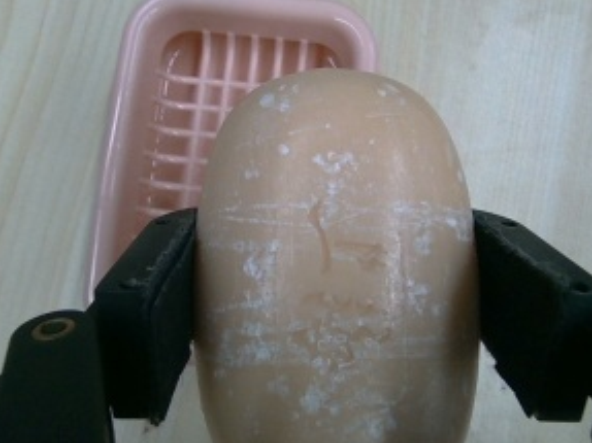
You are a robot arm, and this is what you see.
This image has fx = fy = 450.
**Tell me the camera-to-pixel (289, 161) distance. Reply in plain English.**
Estimated at 0.078 meters.

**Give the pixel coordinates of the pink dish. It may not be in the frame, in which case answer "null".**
(153, 130)

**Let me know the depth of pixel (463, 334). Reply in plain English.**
0.080 meters.

